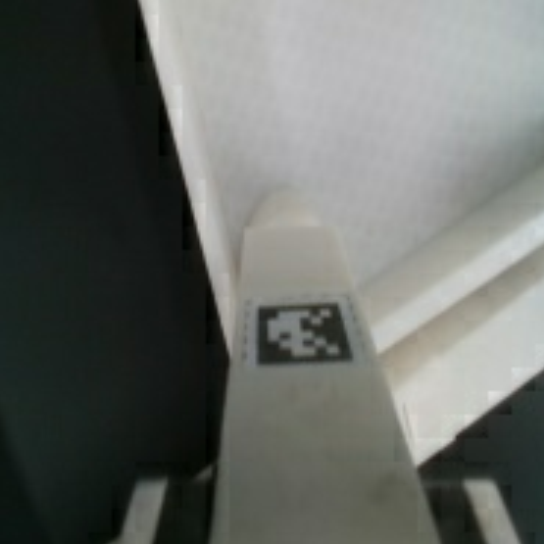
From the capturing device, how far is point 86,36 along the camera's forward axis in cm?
17.4

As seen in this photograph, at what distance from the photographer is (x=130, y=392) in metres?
0.20

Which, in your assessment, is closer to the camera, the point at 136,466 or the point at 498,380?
the point at 498,380

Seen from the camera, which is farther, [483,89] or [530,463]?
[530,463]

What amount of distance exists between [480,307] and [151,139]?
0.13 m

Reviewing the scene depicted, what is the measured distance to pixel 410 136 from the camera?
0.19m

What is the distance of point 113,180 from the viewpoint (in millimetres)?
183

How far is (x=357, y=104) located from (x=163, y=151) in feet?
0.25

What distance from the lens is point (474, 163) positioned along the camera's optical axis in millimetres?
190

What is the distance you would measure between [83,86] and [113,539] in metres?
0.11

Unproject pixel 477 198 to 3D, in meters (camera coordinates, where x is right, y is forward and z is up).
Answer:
(0.086, 0.192, 0.017)

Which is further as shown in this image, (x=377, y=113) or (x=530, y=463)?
(x=530, y=463)

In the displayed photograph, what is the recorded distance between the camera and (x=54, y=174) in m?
0.18

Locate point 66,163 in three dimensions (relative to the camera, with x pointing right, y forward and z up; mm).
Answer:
(-79, 181, 24)

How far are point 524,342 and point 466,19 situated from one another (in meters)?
0.07

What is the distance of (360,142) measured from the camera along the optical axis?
0.608ft

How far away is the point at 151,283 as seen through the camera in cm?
19.0

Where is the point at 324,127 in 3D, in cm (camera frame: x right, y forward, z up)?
(2.1, 18.3, 3.2)

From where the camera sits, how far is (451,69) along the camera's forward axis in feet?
0.60

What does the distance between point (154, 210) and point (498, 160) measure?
0.461 ft

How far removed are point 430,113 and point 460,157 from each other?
1.7cm
